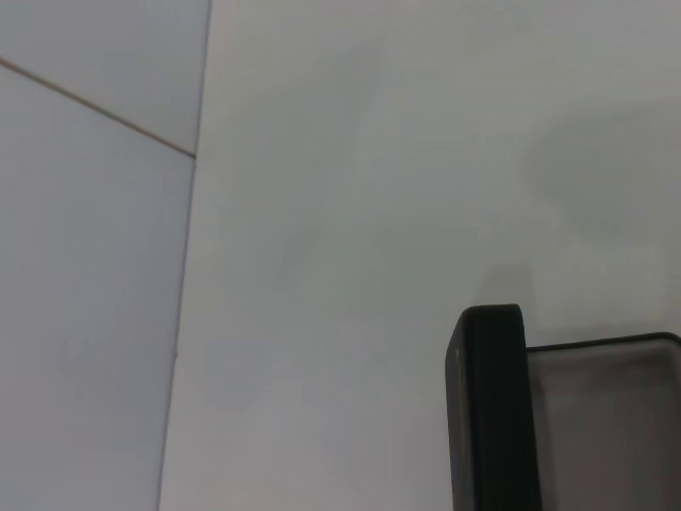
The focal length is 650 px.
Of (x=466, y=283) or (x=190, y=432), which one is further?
(x=190, y=432)

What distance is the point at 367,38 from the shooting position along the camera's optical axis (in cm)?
40.3

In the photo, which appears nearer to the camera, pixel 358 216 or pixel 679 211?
pixel 679 211

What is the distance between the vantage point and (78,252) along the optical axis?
386mm

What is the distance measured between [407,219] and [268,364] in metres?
0.120

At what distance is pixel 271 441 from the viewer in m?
0.364

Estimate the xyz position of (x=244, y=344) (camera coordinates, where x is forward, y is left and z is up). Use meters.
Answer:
(0.401, 0.055, -0.053)

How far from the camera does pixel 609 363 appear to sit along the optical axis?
0.255 metres

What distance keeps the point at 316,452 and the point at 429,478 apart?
0.070m

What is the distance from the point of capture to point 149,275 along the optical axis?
42.8 centimetres

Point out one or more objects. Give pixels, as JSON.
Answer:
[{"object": "case", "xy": [601, 427]}]

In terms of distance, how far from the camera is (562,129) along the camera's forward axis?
0.295 meters

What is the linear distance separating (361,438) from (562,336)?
0.112 meters

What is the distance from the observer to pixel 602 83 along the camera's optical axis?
0.947 feet

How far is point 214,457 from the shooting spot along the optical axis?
0.392m

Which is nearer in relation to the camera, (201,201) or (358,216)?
(358,216)

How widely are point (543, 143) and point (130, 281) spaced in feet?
0.854

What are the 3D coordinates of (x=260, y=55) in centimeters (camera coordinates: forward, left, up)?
(47.5, 5.4, 14.8)
